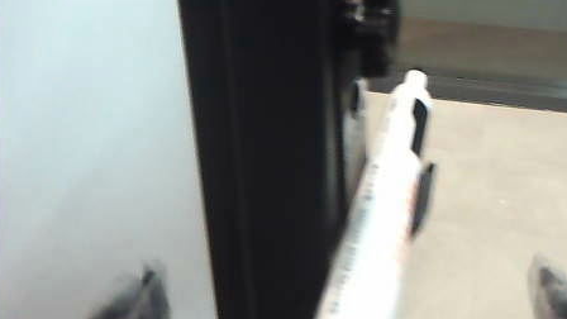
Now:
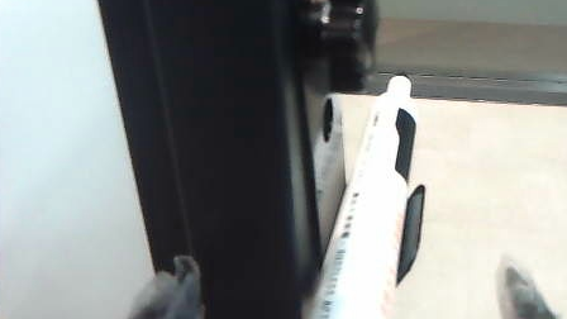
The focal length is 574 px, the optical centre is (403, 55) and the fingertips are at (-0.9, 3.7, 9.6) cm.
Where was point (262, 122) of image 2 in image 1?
[306, 96]
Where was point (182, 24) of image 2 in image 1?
[249, 15]
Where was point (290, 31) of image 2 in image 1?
[331, 25]
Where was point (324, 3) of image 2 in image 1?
[358, 4]
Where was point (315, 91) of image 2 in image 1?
[348, 76]
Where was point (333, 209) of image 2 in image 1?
[355, 178]
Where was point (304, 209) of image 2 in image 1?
[334, 172]
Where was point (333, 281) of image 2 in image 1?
[356, 232]
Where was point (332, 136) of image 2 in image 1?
[357, 117]
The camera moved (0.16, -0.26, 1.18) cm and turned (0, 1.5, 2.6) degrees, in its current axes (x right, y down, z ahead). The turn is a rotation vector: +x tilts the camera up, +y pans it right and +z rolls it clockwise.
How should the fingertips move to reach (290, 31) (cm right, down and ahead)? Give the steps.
In image 1: (331, 25)
Lens distortion: small
With the camera's turn undone = (331, 25) rotated by (0, -1.5, -2.6) degrees = (314, 29)
Shift in x = 314 - 290 = 24 px
Pixels from centre = 314 - 403 = -89 px
Depth = (focal length * move right - pixels from centre * move ahead) / shift = (574 * 0.16 - (-89) * 1.18) / 24 = (91.84 - (-105.02)) / 24 = 196.86 / 24 = 8.2 cm
Right of the camera = (x - centre x) * depth / focal length = (290 - 403) * 8.2 / 574 = -1.6 cm
Down from the camera = (y - centre y) * depth / focal length = (31 - 55) * 8.2 / 574 = -0.3 cm
Offset = (right, down, depth) - fingertips = (-1.6, -0.3, 8.2) - (-0.9, 3.7, 9.6) = (-0.7, -4.0, -1.4) cm
Between the fingers? no
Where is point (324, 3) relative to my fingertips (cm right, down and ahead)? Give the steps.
In image 1: (358, 4)
Lens distortion: small
With the camera's turn undone = (358, 4) rotated by (0, -1.5, -2.6) degrees = (341, 6)
Shift in x = 341 - 324 = 17 px
Pixels from centre = 341 - 403 = -62 px
Depth = (focal length * move right - pixels from centre * move ahead) / shift = (574 * 0.16 - (-62) * 1.18) / 17 = (91.84 - (-73.16)) / 17 = 165 / 17 = 9.7 cm
Right of the camera = (x - centre x) * depth / focal length = (324 - 403) * 9.7 / 574 = -1.3 cm
Down from the camera = (y - centre y) * depth / focal length = (3 - 55) * 9.7 / 574 = -0.9 cm
Offset = (right, down, depth) - fingertips = (-1.3, -0.9, 9.7) - (-0.9, 3.7, 9.6) = (-0.4, -4.6, 0.1) cm
Between the fingers? no
